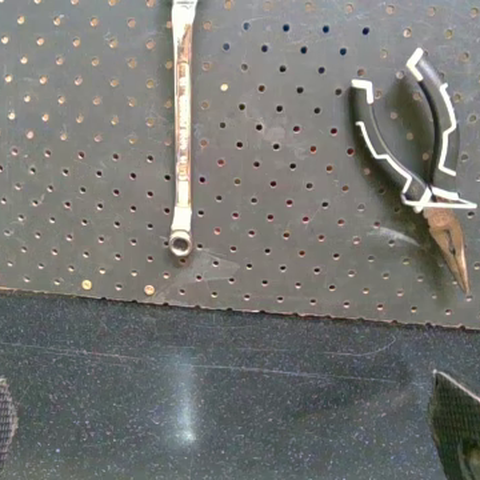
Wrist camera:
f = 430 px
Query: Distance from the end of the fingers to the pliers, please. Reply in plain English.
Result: The distance separating the pliers from the fingertips is 25.7 cm.
